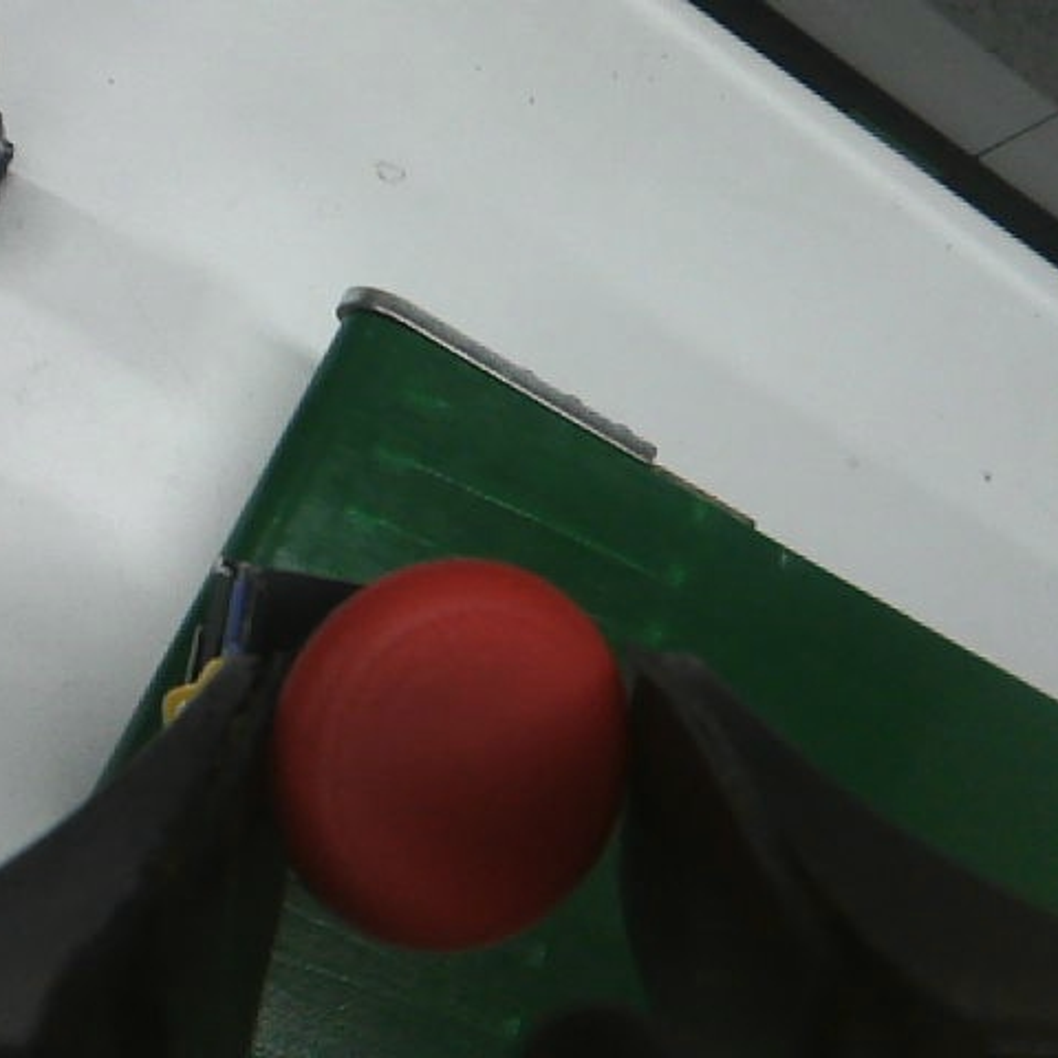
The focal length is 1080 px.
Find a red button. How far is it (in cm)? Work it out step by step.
Location: (452, 721)
Endpoints: (449, 560), (449, 948)
Size in pixels = 948 - 560 = 388 px
Real size ≈ 3.9 cm
Distance from the camera = focal length · real size / size in pixels = 1080 · 3.9 / 388 = 10.9 cm
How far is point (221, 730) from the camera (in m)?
0.10
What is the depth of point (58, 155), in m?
0.29
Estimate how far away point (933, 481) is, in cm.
37.3
